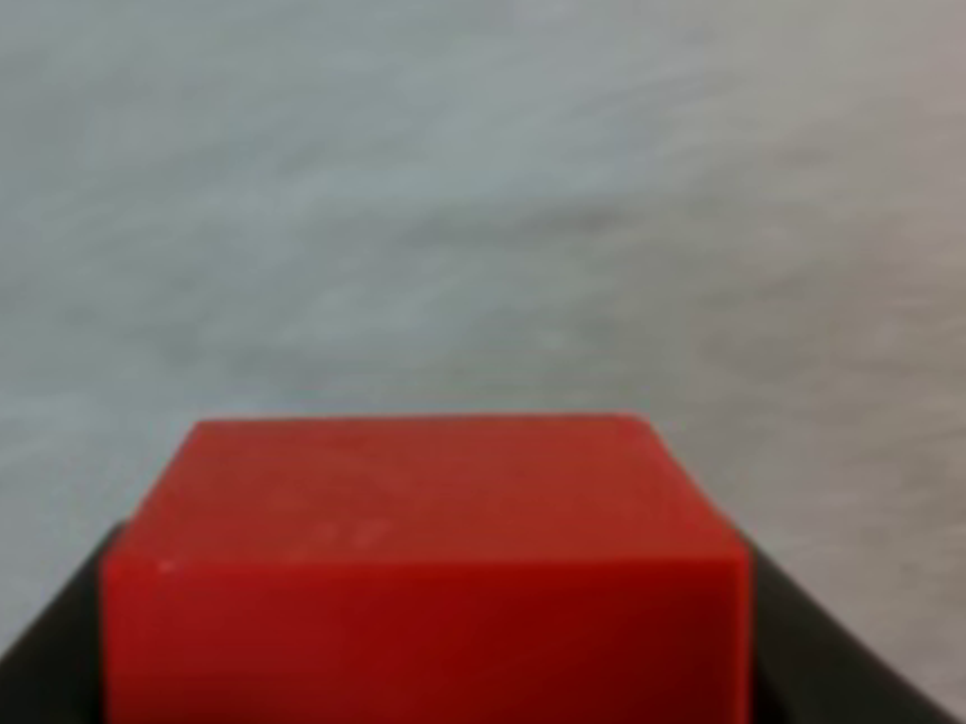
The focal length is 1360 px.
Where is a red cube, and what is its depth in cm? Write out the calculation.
Location: (449, 615)
Endpoints: (104, 616), (747, 616)
Apparent size = 747 - 104 = 643 px
Physical size ≈ 4.3 cm
Distance from the camera = focal length * physical size / apparent size = 1360 * 4.3 / 643 = 9.1 cm
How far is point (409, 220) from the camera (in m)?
0.391
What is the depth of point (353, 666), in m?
0.090
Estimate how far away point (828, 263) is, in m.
0.383
